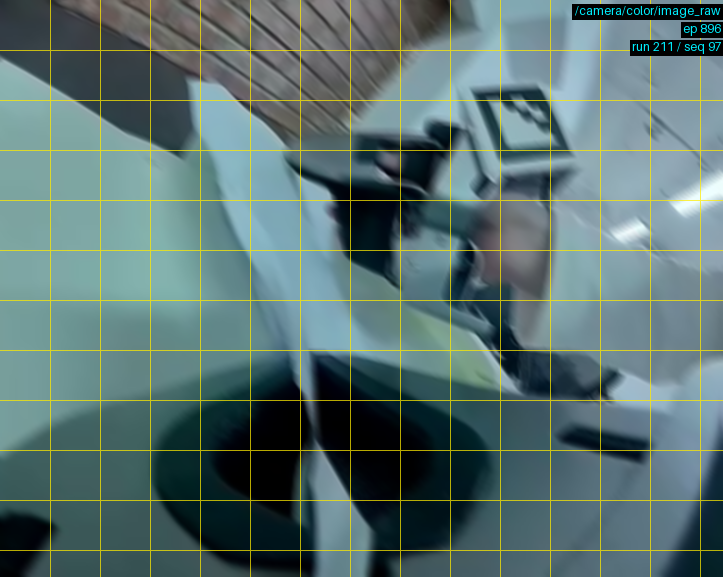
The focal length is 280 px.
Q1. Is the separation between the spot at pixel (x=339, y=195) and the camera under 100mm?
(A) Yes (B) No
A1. B

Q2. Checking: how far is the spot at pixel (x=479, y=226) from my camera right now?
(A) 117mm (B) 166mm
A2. B

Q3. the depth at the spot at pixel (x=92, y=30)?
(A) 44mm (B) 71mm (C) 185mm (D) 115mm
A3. C

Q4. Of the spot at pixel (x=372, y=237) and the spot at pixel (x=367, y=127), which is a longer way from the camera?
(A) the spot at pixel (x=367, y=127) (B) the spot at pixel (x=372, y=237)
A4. A

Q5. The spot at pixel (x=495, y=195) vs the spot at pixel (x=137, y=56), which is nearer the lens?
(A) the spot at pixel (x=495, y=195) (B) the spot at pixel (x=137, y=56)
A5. A

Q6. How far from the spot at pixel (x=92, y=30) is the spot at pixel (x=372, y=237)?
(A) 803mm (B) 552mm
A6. B

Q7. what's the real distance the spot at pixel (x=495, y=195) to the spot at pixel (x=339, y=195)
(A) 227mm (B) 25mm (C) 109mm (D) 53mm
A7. C

